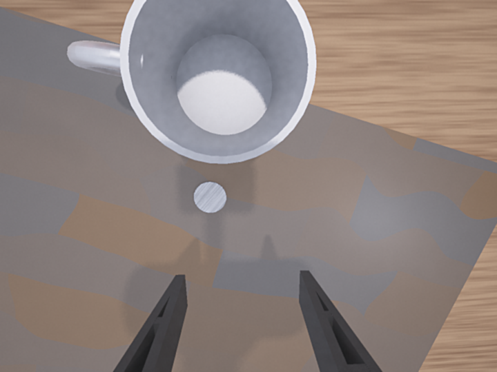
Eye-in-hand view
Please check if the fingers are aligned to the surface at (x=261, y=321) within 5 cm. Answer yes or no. No.
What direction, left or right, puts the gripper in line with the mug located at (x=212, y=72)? left
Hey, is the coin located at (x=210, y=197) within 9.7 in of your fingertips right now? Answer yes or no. Yes.
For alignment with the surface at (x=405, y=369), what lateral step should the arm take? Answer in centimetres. 16.0 to the right
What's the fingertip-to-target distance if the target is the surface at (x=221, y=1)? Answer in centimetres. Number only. 13.3
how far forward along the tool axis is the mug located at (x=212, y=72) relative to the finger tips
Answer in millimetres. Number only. 101
